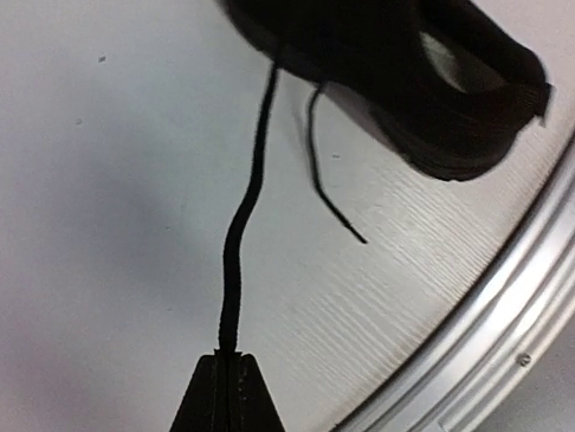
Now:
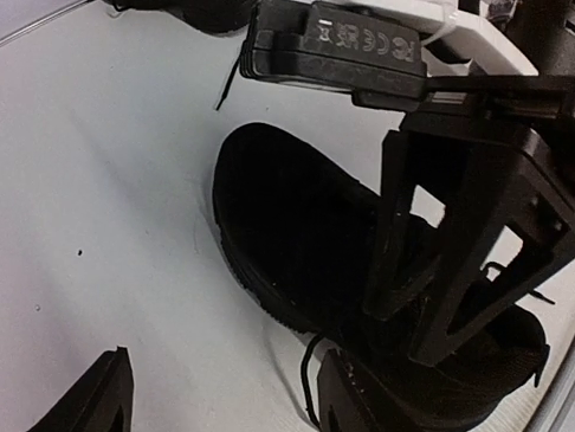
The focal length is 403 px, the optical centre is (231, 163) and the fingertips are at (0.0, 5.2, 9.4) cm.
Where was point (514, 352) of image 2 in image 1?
[514, 87]
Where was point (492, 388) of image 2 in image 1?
[499, 124]
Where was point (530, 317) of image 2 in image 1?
[528, 54]
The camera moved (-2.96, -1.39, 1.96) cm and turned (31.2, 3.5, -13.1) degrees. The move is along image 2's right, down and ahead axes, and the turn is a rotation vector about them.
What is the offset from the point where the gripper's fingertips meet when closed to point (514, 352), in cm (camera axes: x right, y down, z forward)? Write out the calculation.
Same point in image 1: (514, 87)
Lens distortion: too large to triangulate
Depth ≈ 15.5 cm
Right of the camera ≈ 14.4 cm
Down from the camera ≈ 9.6 cm
Offset = (right, down, depth) − fingertips = (14.4, 9.6, 15.5) − (0.0, 5.2, 9.4) = (14.4, 4.4, 6.1) cm
Between the fingers? no
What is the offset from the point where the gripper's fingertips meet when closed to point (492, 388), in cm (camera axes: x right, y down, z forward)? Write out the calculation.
Same point in image 1: (499, 124)
Lens distortion: too large to triangulate
Depth ≈ 15.8 cm
Right of the camera ≈ 13.7 cm
Down from the camera ≈ 11.8 cm
Offset = (right, down, depth) − fingertips = (13.7, 11.8, 15.8) − (0.0, 5.2, 9.4) = (13.7, 6.6, 6.4) cm
Between the fingers? no
